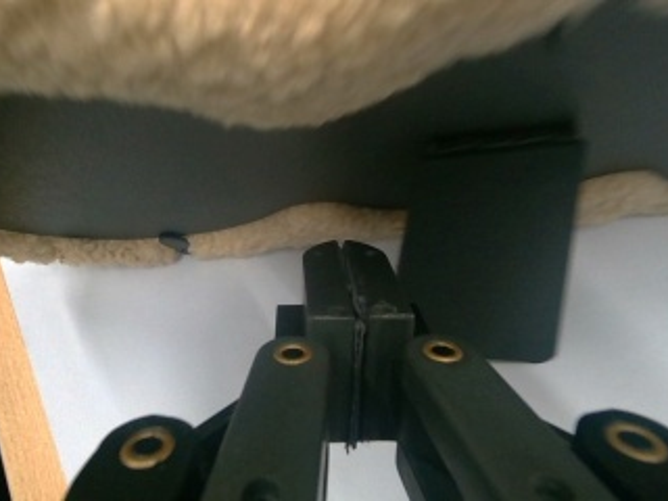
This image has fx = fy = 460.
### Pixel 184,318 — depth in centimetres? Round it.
About 15 cm from the camera.

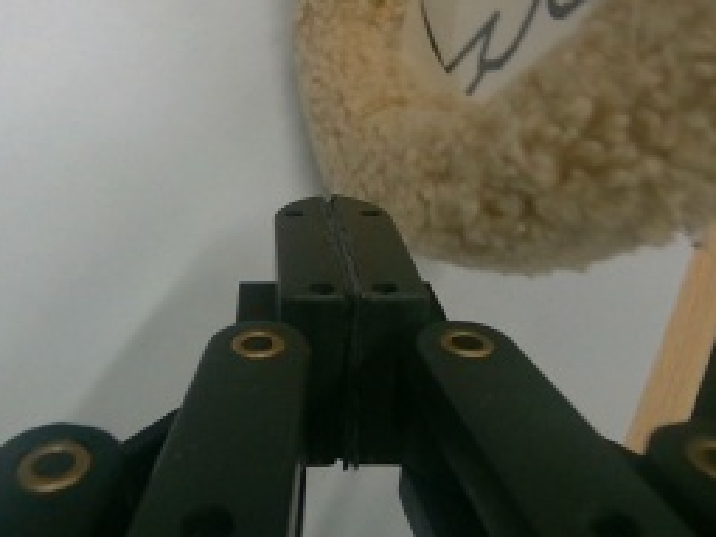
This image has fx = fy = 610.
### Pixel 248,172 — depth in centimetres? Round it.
About 15 cm from the camera.

